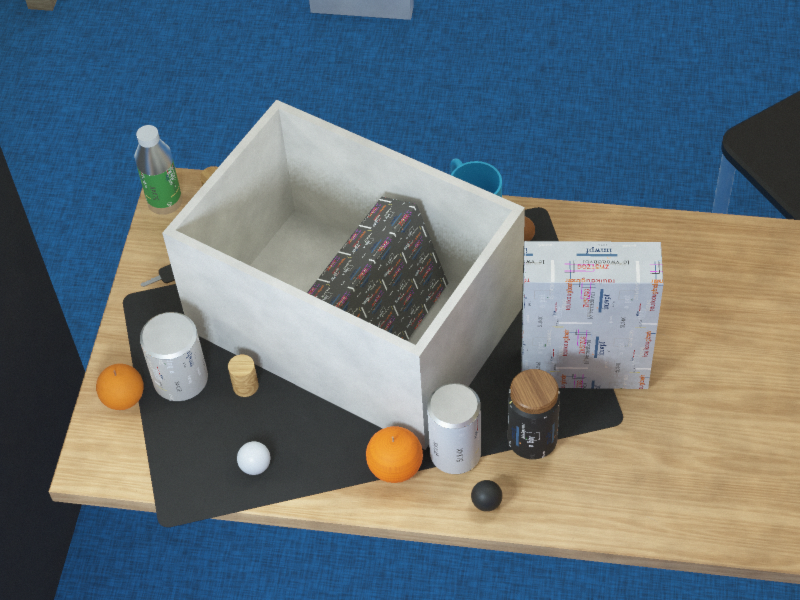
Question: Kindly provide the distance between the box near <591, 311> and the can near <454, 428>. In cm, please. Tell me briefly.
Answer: approx 22cm

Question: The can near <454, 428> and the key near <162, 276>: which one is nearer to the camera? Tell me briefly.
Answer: Should be the can.

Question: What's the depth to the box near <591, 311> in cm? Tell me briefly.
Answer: Around 199cm.

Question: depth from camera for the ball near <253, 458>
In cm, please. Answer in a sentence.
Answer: It's about 205cm away.

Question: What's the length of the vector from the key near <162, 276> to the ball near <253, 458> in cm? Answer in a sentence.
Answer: It's about 36cm.

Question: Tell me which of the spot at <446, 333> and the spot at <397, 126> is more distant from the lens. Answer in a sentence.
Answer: The spot at <397, 126> is the more distant one.

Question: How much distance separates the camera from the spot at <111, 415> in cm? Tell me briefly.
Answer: Around 215cm.

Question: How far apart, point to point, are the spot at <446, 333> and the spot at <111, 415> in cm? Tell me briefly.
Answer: Approximately 49cm.

